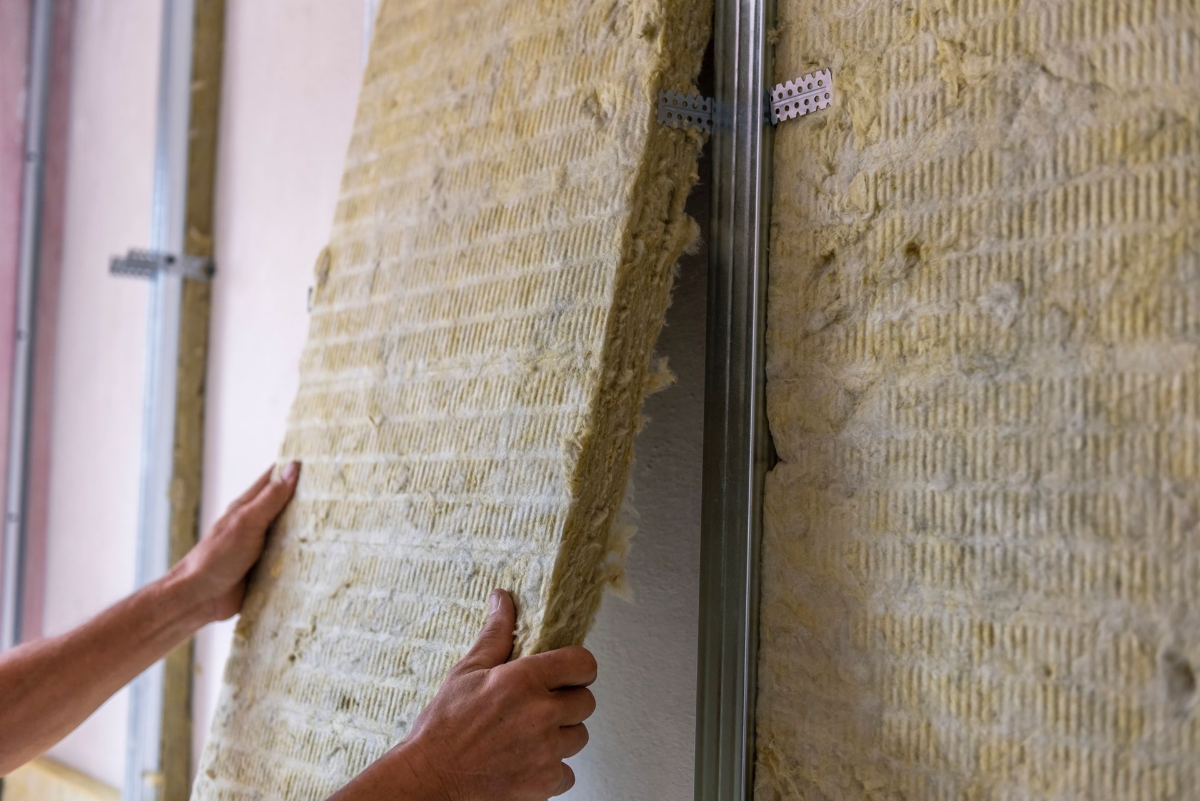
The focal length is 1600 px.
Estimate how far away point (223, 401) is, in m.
1.847
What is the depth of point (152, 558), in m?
1.863
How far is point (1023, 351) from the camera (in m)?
1.027
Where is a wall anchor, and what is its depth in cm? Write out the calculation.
Pixel: (161, 265)
Endpoints: (108, 263), (215, 267)
Apparent span = √((215 − 108)² + (267 − 263)²) = 107 px
Actual span ≈ 12.5 cm
Distance = focal length × actual span ÷ apparent span = 1600 × 12.5 ÷ 107 = 186.9 cm
